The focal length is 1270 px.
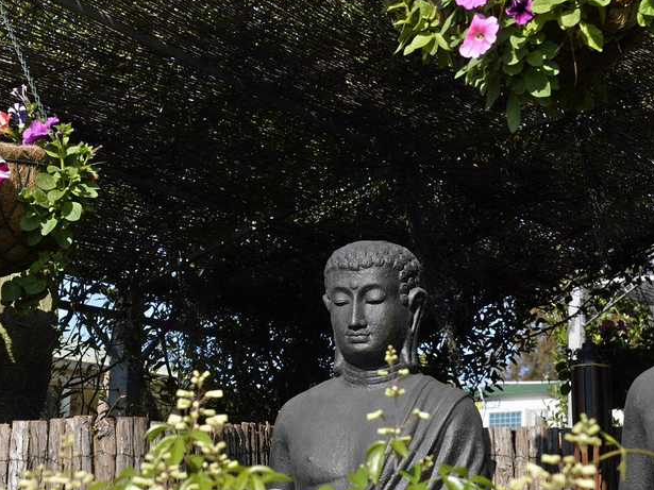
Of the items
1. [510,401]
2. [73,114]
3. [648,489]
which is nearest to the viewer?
[648,489]

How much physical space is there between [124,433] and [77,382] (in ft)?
10.5

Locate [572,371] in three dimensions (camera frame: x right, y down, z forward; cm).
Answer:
(132, 68, 689)

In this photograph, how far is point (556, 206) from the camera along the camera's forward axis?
684 cm

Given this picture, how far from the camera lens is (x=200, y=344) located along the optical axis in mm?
7127

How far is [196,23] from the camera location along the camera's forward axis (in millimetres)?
4862

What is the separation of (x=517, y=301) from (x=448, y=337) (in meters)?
1.54

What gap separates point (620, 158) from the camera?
613cm

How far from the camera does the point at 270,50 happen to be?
16.8 ft

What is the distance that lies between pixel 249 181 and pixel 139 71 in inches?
48.2

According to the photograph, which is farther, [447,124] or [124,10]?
[447,124]

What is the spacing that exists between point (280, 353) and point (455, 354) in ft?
4.32

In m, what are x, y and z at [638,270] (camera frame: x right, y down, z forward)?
(1.90, 0.16, 7.85)

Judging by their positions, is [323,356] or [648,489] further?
[323,356]

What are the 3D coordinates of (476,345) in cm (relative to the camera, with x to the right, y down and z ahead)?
(91, 62, 781)

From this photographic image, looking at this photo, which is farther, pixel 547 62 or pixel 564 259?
pixel 564 259

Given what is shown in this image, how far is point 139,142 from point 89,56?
2.63 ft

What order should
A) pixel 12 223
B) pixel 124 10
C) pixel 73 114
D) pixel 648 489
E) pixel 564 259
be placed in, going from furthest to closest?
pixel 564 259 > pixel 73 114 > pixel 124 10 > pixel 12 223 > pixel 648 489

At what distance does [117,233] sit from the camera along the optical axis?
6714 millimetres

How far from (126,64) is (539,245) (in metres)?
3.07

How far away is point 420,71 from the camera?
5.35 m

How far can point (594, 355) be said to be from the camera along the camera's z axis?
697 centimetres

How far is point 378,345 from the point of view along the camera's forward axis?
300 cm
